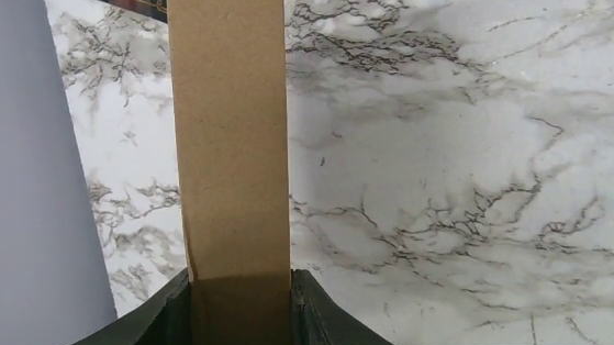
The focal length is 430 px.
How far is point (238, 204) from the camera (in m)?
0.12
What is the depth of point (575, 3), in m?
0.18
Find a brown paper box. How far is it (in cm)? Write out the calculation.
Pixel: (230, 120)
Edges: (182, 220), (288, 216)
Size in the image = √((288 − 182)² + (220 − 216)²) = 106 px
True size ≈ 3.1 cm
Distance from the camera = focal length × true size / size in the image = 430 × 3.1 / 106 = 12.6 cm
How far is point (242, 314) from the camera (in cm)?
13.1
